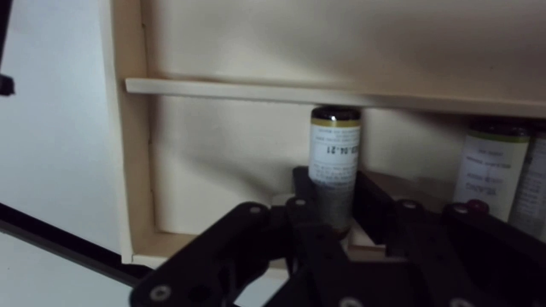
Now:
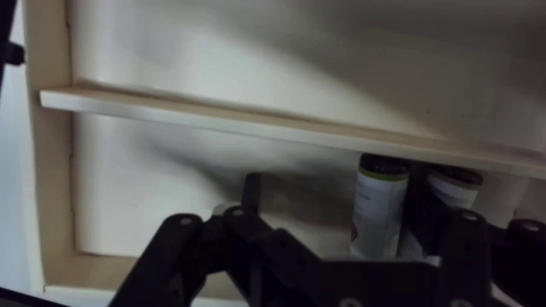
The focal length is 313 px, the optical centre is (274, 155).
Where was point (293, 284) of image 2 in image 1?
on the gripper
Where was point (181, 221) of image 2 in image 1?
on the gripper
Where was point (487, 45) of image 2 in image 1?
out of view
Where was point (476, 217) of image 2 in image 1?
on the gripper
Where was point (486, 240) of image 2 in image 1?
on the gripper
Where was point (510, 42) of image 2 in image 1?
out of view
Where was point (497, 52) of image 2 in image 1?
out of view
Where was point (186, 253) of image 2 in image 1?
on the gripper
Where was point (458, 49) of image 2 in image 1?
out of view
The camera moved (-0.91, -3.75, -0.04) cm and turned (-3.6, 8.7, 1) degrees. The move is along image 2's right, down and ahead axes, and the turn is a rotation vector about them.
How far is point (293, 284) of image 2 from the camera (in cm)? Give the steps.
Same point in image 1: it moves with the camera, so can't triangulate
Depth ≈ 7.9 cm
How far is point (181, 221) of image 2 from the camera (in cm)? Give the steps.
Same point in image 1: it moves with the camera, so can't triangulate
Depth ≈ 11.0 cm
